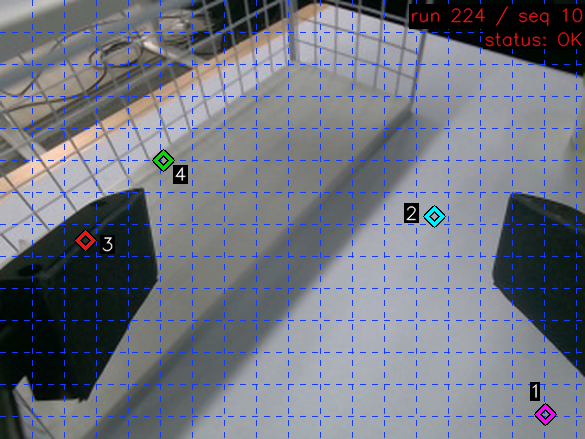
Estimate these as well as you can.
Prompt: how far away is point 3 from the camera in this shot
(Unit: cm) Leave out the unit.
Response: 7.2

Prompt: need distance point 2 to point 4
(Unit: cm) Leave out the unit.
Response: 24.0

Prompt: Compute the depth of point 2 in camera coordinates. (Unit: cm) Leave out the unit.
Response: 32.0

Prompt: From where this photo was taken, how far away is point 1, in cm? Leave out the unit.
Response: 22.2

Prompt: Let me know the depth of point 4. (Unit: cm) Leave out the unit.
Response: 35.9

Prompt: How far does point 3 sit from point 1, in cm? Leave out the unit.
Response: 25.9

